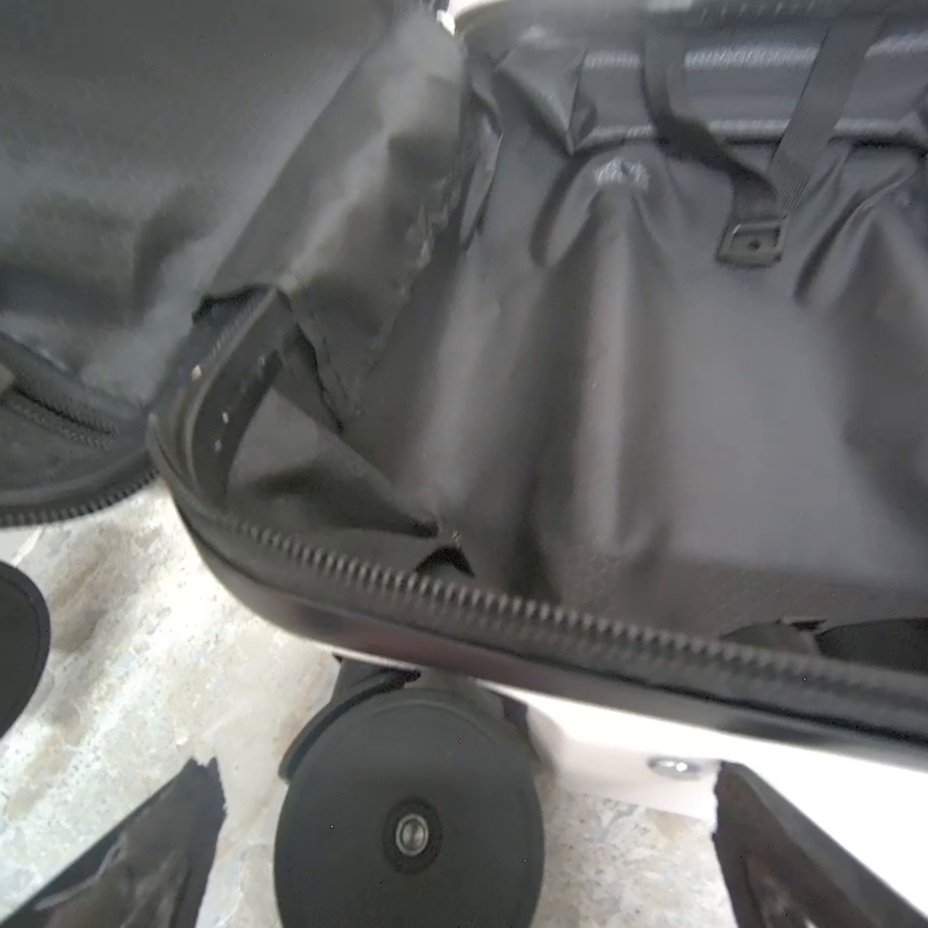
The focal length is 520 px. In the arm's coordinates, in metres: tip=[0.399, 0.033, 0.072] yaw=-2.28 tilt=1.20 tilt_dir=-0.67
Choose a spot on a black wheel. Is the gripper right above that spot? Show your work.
Black wheel: at (414, 829)
Going straight down, the gripper lands at: (469, 817)
Error right in the picture ≈ -0.011 m
Error up in the picture ≈ -0.002 m
Picture right, in the arm's axes = (cos(yaw), sin(yaw)) = (cos(-2.28), sin(-2.28)) = (-0.651, -0.759)
Picture up, in the arm's axes = (-sin(yaw), cos(yaw)) = (0.759, -0.651)
Move = error right · picture right + error up · picture up = -0.011 · (-0.651, -0.759) + (-0.002) · (0.759, -0.651) = (0.006, 0.010) m
New position = tip + move = (0.399, 0.033) + (0.006, 0.010) = (0.405, 0.043) m
Length of the move = √(0.006² + 0.010²) = 0.012 m
Lined up (within 0.02 m)? 0.012 < 0.02, so yes
